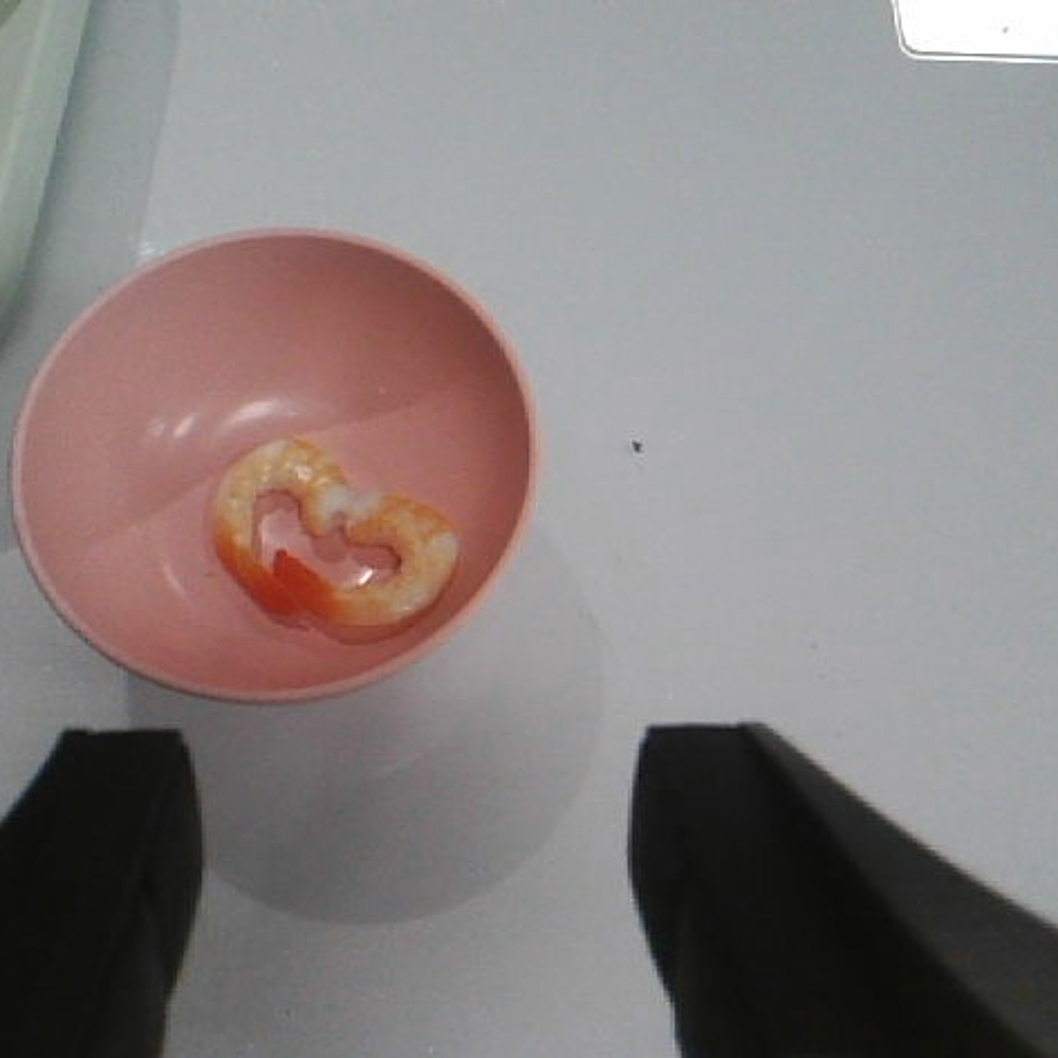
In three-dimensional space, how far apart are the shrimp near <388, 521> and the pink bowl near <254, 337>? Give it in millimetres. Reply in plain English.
The segment joining the shrimp near <388, 521> and the pink bowl near <254, 337> has a length of 68 mm.
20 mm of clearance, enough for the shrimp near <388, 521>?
No
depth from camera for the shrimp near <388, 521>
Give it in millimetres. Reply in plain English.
The shrimp near <388, 521> has a depth from the camera of 318 mm.
